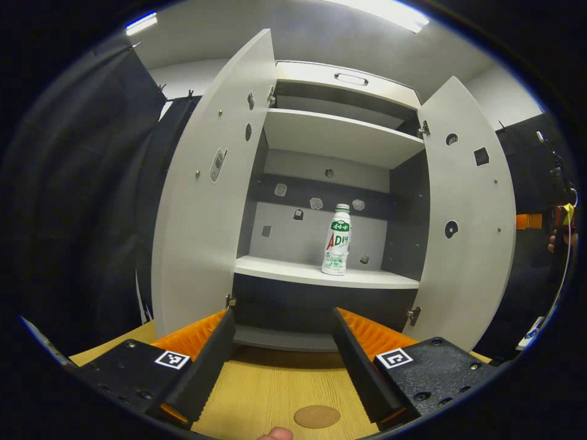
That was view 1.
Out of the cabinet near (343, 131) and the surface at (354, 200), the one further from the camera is the surface at (354, 200).
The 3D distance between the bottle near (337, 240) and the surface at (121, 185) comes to 37.7 inches.
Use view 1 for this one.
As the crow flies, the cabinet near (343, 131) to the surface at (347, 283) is 18.3 inches.
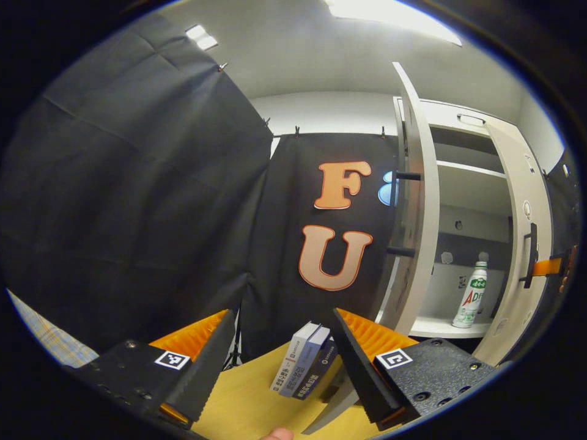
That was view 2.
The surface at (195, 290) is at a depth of 25.7 inches.
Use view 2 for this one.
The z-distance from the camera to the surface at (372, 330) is 3.9 inches.
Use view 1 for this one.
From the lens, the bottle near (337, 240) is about 18.6 inches away.
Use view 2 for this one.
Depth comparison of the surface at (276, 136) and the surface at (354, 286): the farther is the surface at (276, 136).
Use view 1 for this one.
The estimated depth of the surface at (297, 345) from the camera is 15.0 inches.
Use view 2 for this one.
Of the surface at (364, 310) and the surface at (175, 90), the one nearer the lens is the surface at (175, 90).
